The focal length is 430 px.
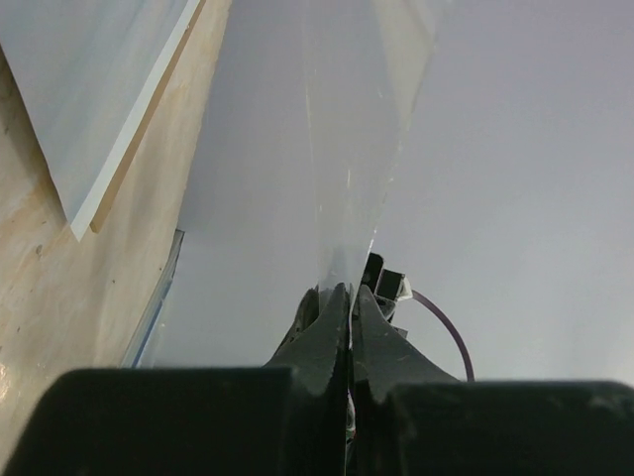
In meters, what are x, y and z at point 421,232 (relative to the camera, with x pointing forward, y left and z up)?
(0.602, -0.150, 0.008)

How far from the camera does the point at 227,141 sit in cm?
52.6

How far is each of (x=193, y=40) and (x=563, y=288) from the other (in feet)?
2.114

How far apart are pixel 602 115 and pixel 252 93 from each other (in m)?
0.434

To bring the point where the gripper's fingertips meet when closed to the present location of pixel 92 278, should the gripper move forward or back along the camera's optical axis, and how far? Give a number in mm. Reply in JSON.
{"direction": "forward", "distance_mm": 72}

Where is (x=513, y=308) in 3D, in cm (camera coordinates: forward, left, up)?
(68.4, -32.7, -11.8)

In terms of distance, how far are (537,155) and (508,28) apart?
6.63 inches

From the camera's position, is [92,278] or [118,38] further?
[92,278]

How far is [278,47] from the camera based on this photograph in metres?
0.466

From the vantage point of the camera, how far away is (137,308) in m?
0.407

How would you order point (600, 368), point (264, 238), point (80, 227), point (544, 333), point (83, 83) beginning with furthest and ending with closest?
point (600, 368) → point (544, 333) → point (264, 238) → point (80, 227) → point (83, 83)

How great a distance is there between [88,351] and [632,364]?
0.923 metres

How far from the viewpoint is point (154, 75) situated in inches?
7.66

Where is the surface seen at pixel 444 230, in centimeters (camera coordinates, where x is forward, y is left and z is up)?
(60.1, -18.3, 1.1)

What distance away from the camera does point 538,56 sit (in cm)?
47.1

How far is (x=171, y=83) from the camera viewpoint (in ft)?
0.838

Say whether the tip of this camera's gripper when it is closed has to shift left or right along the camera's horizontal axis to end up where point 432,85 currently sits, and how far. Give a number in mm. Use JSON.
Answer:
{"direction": "right", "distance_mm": 123}

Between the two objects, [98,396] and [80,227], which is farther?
[80,227]

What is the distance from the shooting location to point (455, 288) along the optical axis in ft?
2.160

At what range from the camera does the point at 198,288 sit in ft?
2.151

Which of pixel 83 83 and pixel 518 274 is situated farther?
pixel 518 274

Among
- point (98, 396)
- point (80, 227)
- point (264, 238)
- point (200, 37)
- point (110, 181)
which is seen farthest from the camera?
point (264, 238)

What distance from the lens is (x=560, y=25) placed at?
1.483 ft

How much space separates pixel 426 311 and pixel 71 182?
0.603m

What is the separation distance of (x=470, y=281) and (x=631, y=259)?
0.259 meters

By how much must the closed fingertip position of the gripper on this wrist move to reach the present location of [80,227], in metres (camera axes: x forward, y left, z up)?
(0.010, 0.096, 0.023)

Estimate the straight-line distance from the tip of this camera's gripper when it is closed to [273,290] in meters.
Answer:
0.522
